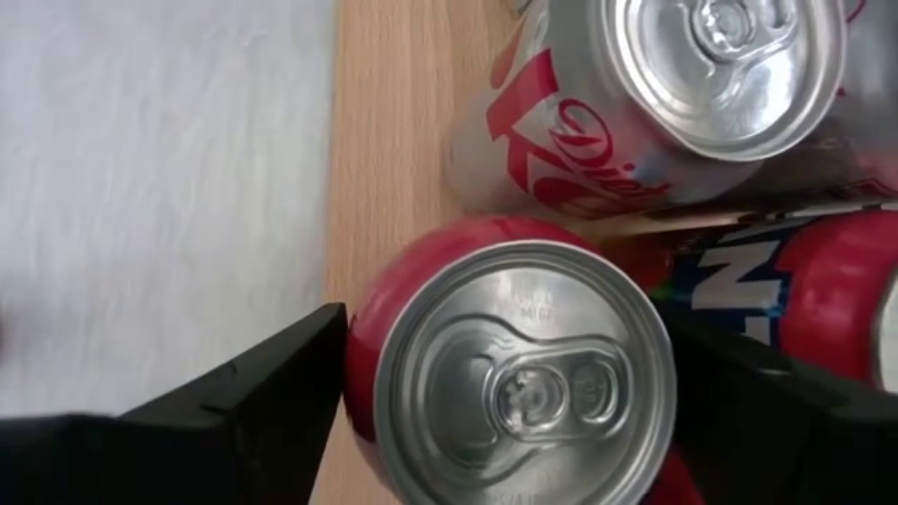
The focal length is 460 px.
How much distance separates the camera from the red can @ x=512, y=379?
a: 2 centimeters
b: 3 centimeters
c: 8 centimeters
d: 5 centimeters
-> c
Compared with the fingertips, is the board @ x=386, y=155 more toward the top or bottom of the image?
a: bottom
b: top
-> b
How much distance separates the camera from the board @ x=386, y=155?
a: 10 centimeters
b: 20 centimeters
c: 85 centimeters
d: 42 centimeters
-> b
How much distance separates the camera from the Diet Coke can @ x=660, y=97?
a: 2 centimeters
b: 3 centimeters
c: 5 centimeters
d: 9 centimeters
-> d
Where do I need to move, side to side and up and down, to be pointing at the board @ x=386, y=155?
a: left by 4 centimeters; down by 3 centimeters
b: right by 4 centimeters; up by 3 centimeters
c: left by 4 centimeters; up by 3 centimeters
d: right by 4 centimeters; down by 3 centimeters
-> c
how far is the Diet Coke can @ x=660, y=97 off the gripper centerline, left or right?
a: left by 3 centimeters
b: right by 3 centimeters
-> b
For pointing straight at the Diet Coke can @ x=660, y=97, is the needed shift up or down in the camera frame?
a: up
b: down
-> a
